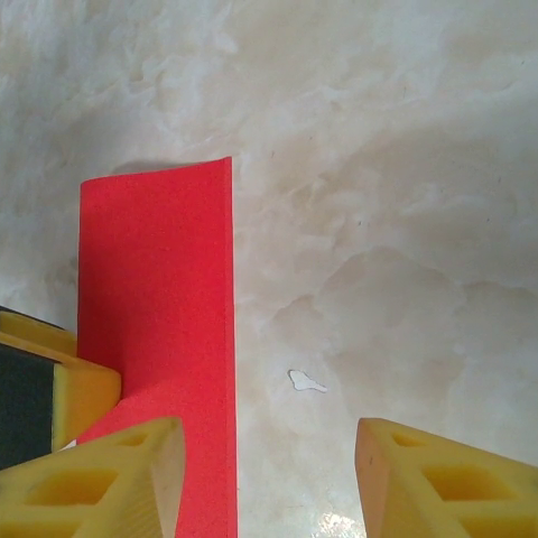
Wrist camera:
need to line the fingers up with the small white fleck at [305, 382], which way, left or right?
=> right
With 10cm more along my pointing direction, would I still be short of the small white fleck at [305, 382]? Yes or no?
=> No.
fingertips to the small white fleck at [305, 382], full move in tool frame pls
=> Right by 1.3cm, down by 3.2cm and forward by 5.7cm.
